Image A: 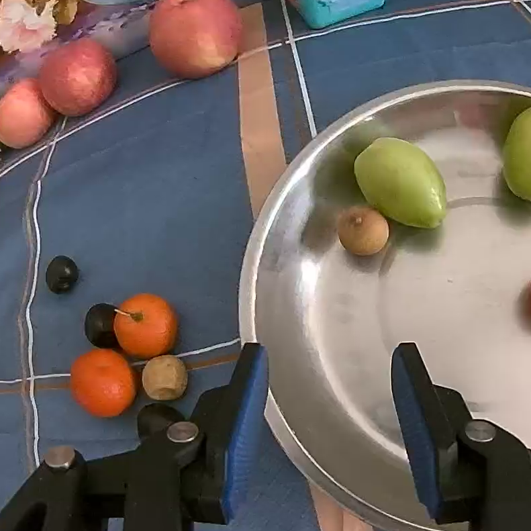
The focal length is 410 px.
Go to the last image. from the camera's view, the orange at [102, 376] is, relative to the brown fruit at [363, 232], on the left.
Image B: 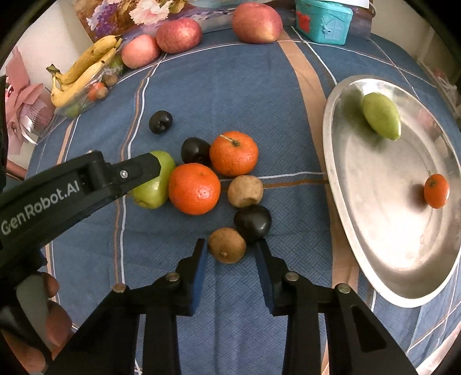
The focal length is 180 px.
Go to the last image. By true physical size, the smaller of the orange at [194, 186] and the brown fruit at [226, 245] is the brown fruit.
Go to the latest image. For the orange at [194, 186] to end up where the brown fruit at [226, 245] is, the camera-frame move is 2.1 centimeters right, 3.8 centimeters down and 0.1 centimeters back.
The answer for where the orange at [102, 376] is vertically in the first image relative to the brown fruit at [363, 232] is down.
